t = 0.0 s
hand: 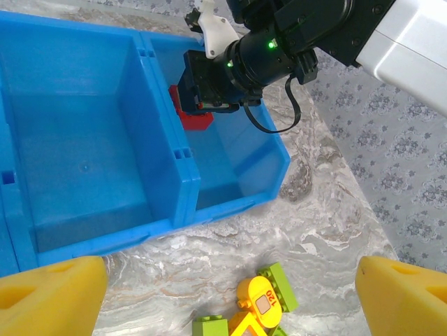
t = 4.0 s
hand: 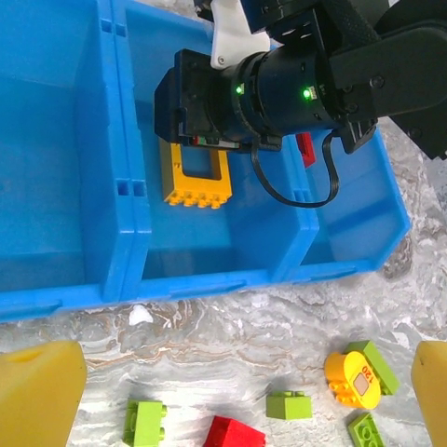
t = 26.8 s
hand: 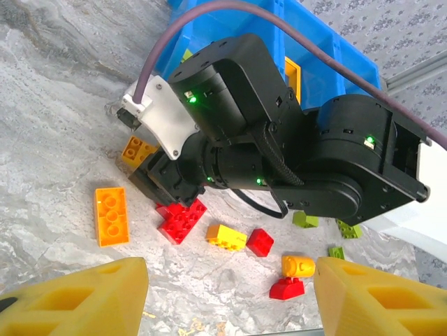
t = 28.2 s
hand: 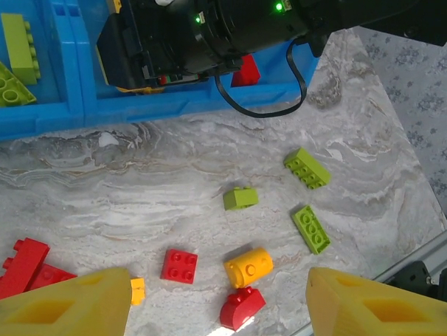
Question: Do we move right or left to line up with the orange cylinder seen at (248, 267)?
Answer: right

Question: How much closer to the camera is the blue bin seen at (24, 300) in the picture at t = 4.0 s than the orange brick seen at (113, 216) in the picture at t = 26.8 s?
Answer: 2.8 inches

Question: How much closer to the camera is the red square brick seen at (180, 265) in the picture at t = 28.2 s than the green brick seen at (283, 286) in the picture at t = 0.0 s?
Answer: 2.6 inches

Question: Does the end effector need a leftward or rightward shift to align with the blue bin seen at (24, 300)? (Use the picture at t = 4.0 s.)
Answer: left

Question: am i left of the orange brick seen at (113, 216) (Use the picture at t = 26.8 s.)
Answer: nope

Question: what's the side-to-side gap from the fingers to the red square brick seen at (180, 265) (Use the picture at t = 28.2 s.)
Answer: left 1.6 inches

